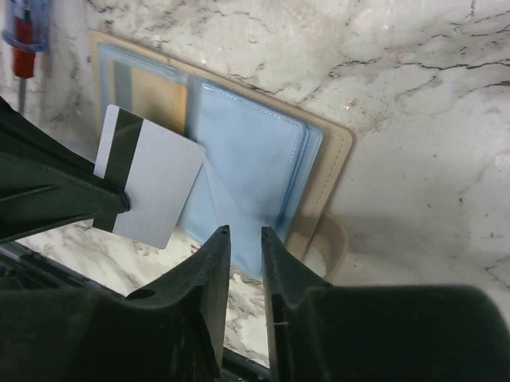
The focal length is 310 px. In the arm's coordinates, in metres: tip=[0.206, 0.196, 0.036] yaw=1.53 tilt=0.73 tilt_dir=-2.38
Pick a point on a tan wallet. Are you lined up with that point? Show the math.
Tan wallet: at (317, 230)
Where the gripper would land if it went straight down: (262, 221)
Offset right in the picture: about 0.027 m
Offset up in the picture: about -0.002 m
Picture right, in the arm's axes = (cos(yaw), sin(yaw)) = (cos(1.53), sin(1.53)) = (0.041, 0.999)
Picture up, in the arm's axes = (-sin(yaw), cos(yaw)) = (-0.999, 0.041)
Move = offset right * picture right + offset up * picture up = 0.027 * (0.041, 0.999) + (-0.002) * (-0.999, 0.041) = (0.003, 0.027) m
New position = tip + move = (0.206, 0.196) + (0.003, 0.027) = (0.209, 0.223) m
Length of the move = sqrt(0.003^2 + 0.027^2) = 0.027 m
Lined up (within 0.02 m)? 0.027 >= 0.02, so no
